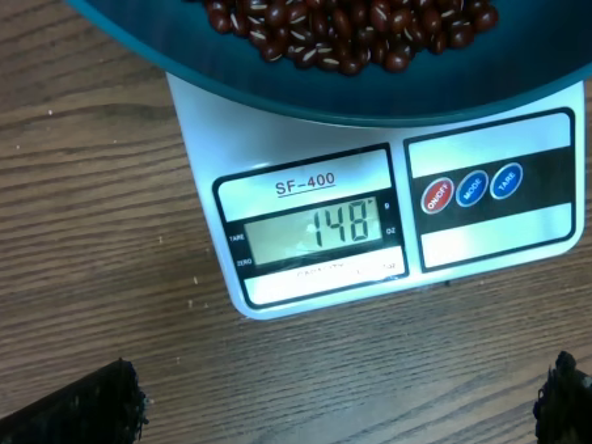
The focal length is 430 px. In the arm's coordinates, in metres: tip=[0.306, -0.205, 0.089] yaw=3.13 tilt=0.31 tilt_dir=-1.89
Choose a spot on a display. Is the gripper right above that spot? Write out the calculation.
Display: pixel (335, 227)
Going straight down, the gripper lands at: (329, 284)
Offset right in the picture: about 0.003 m
Offset up in the picture: about 0.025 m
Picture right, in the arm's axes = (cos(yaw), sin(yaw)) = (cos(3.13), sin(3.13)) = (-1.000, 0.012)
Picture up, in the arm's axes = (-sin(yaw), cos(yaw)) = (-0.012, -1.000)
Move = offset right * picture right + offset up * picture up = 0.003 * (-1.000, 0.012) + 0.025 * (-0.012, -1.000) = (-0.003, -0.025) m
Goal = tip + move = (0.306, -0.205) + (-0.003, -0.025) = (0.303, -0.230) m
Distance to move = sqrt((-0.003)^2 + (-0.025)^2) = 0.025 m
Lined up (within 0.02 m)? 0.025 >= 0.02, so no
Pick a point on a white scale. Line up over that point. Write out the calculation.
White scale: pixel (358, 214)
Going straight down, the gripper lands at: (329, 284)
Offset right in the picture: about 0.012 m
Offset up in the picture: about 0.030 m
Picture right, in the arm's axes = (cos(yaw), sin(yaw)) = (cos(3.13), sin(3.13)) = (-1.000, 0.012)
Picture up, in the arm's axes = (-sin(yaw), cos(yaw)) = (-0.012, -1.000)
Move = offset right * picture right + offset up * picture up = 0.012 * (-1.000, 0.012) + 0.030 * (-0.012, -1.000) = (-0.012, -0.030) m
Goal = tip + move = (0.306, -0.205) + (-0.012, -0.030) = (0.294, -0.235) m
Distance to move = sqrt((-0.012)^2 + (-0.030)^2) = 0.032 m
Already lined up (within 0.02 m)? 0.032 >= 0.02, so no
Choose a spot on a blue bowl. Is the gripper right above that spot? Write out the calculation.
Blue bowl: pixel (555, 39)
Going straight down, the gripper lands at: (329, 284)
Offset right in the picture: about 0.053 m
Offset up in the picture: about 0.081 m
Picture right, in the arm's axes = (cos(yaw), sin(yaw)) = (cos(3.13), sin(3.13)) = (-1.000, 0.012)
Picture up, in the arm's axes = (-sin(yaw), cos(yaw)) = (-0.012, -1.000)
Move = offset right * picture right + offset up * picture up = 0.053 * (-1.000, 0.012) + 0.081 * (-0.012, -1.000) = (-0.054, -0.080) m
Goal = tip + move = (0.306, -0.205) + (-0.054, -0.080) = (0.252, -0.285) m
Distance to move = sqrt((-0.054)^2 + (-0.080)^2) = 0.097 m
Lined up (within 0.02 m)? 0.097 >= 0.02, so no
